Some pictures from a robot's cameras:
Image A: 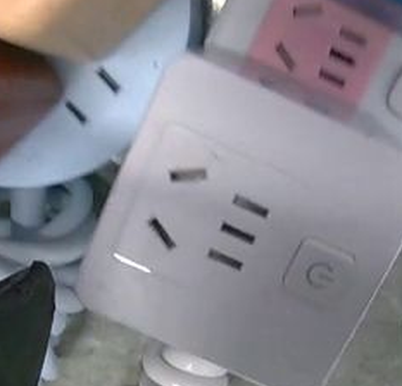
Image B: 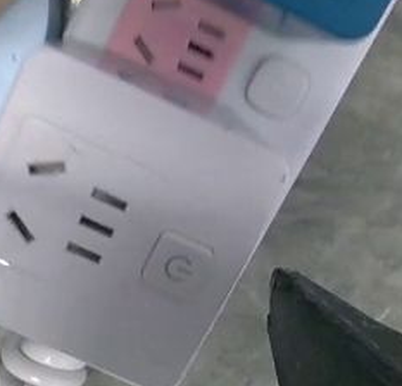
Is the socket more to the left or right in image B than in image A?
left

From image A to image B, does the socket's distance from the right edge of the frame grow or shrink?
grow

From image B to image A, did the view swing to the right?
no

